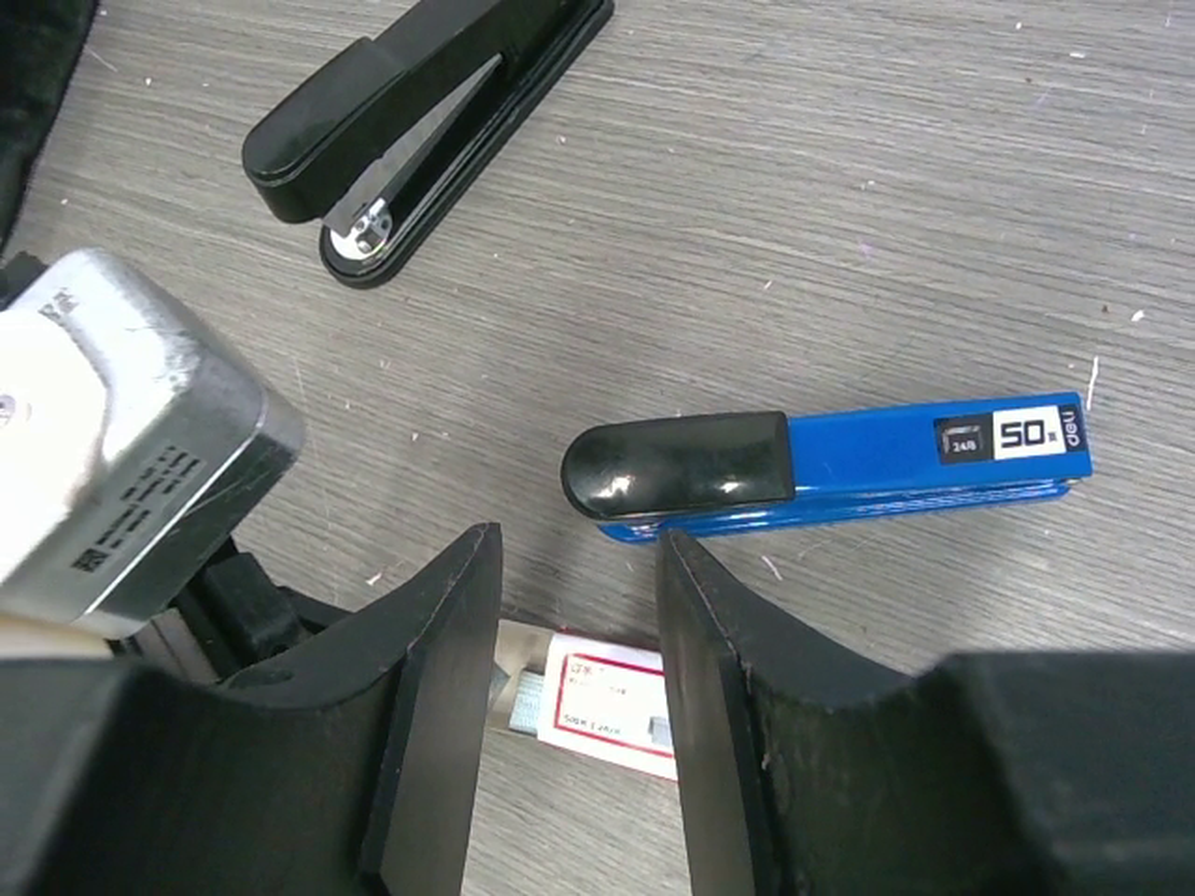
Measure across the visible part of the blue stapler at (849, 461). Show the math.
Actual span: about 14.2 cm
Edge pixels: (565, 488), (1087, 440)
Apparent span = sqrt((1087 - 565)^2 + (488 - 440)^2) = 524 px
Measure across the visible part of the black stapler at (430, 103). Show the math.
Actual span: about 6.4 cm
Edge pixels: (356, 41), (493, 156)
Apparent span = sqrt((493 - 356)^2 + (156 - 41)^2) = 179 px
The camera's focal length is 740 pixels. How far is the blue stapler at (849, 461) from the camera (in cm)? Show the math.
Depth = focal length * actual span / apparent span = 740 * 14.2 / 524 = 20.1 cm
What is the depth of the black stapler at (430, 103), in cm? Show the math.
Depth = focal length * actual span / apparent span = 740 * 6.4 / 179 = 26.5 cm
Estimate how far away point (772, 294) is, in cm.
25.8
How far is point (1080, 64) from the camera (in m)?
0.239
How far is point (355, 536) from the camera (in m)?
0.290
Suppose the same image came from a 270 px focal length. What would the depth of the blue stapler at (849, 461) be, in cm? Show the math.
Depth = focal length * actual span / apparent span = 270 * 14.2 / 524 = 7.3 cm
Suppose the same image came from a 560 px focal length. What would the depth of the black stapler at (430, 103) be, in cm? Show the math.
Depth = focal length * actual span / apparent span = 560 * 6.4 / 179 = 20.0 cm
